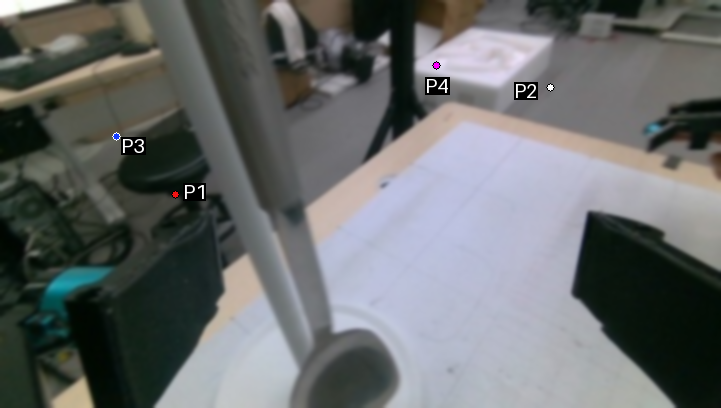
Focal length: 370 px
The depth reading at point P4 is 2.15 meters.
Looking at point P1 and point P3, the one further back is point P3.
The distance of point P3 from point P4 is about 1.91 meters.
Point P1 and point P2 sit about 2.22 meters from each other.
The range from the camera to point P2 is 2.29 meters.
